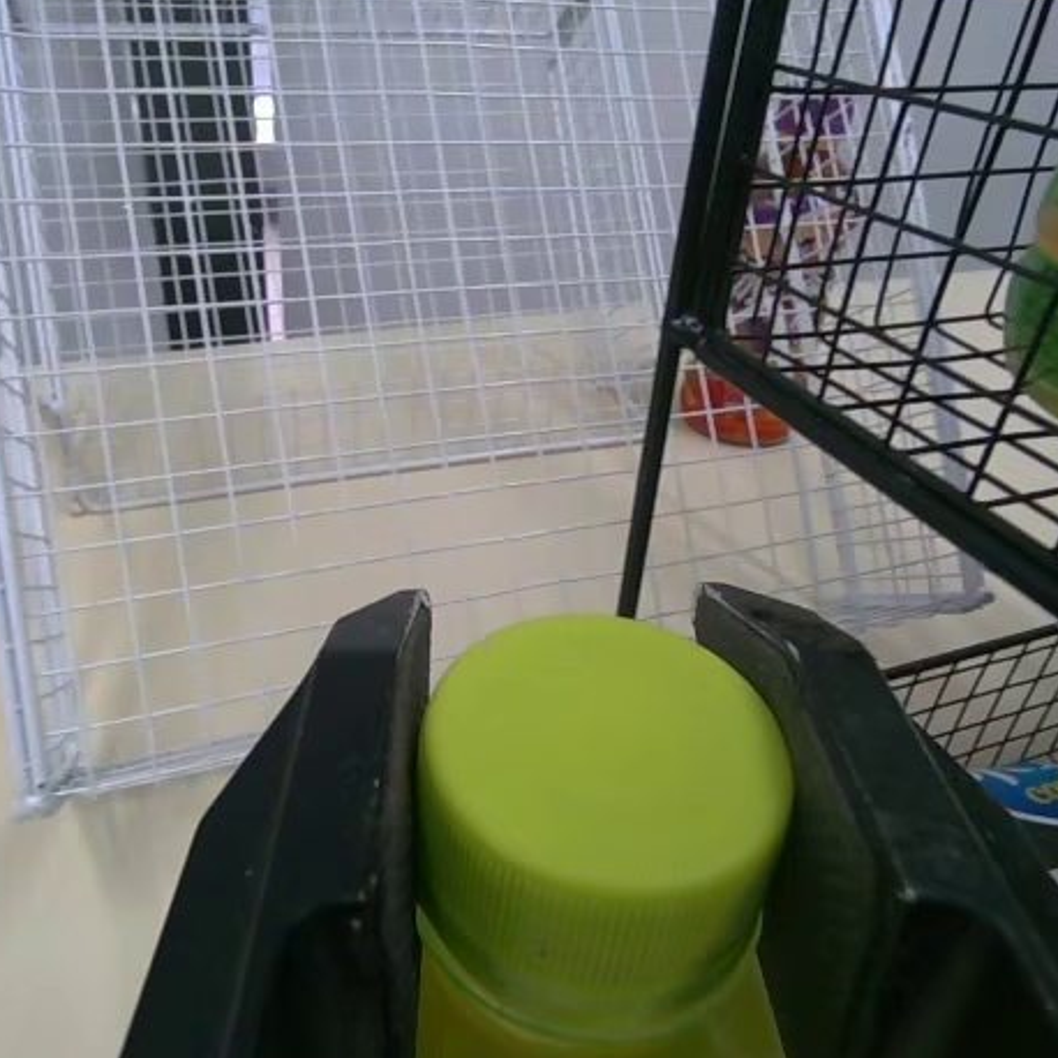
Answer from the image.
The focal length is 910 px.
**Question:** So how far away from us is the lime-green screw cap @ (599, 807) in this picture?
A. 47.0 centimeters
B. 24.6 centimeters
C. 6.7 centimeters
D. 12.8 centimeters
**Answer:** C. 6.7 centimeters

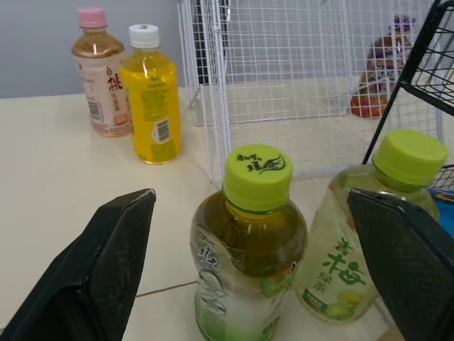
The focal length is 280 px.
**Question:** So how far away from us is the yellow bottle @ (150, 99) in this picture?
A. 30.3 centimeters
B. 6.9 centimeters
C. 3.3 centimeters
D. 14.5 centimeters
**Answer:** A. 30.3 centimeters

